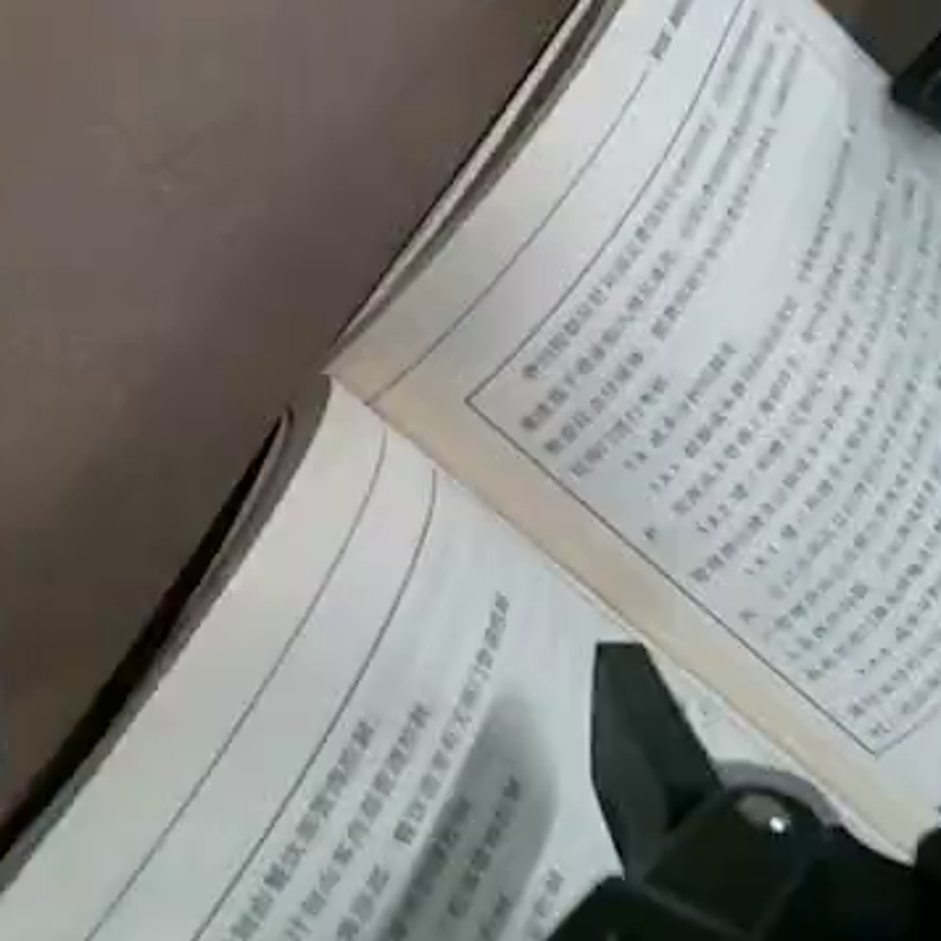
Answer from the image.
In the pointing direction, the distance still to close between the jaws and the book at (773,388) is 50 mm.
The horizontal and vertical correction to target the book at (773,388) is 90 mm to the right and 32 mm up.
